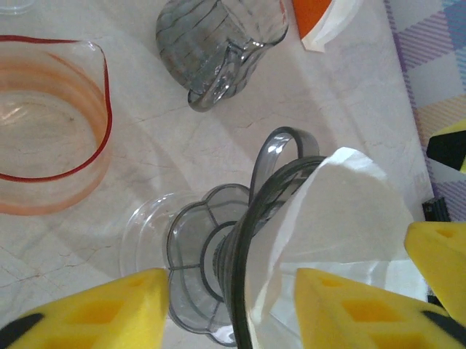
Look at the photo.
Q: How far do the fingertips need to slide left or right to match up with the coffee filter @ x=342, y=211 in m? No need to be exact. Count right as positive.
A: 0.06
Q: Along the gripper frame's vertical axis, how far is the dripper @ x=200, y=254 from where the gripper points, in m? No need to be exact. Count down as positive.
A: 0.04
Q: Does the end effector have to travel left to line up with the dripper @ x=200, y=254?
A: yes
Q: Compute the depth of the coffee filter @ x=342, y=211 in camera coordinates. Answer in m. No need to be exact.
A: 0.14
